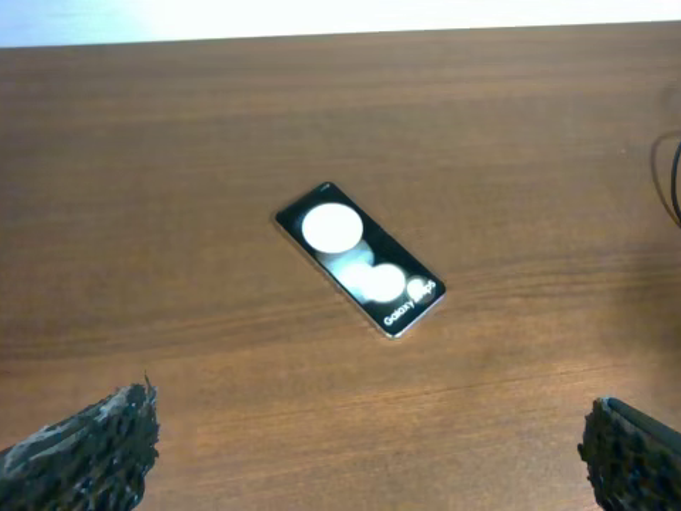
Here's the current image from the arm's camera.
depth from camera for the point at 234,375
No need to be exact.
369 mm
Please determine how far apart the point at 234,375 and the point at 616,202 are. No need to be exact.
412 mm
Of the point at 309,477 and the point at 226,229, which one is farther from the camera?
the point at 226,229
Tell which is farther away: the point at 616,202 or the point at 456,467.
the point at 616,202
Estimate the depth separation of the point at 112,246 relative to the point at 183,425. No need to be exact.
85 mm
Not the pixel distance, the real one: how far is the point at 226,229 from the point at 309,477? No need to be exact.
232 mm
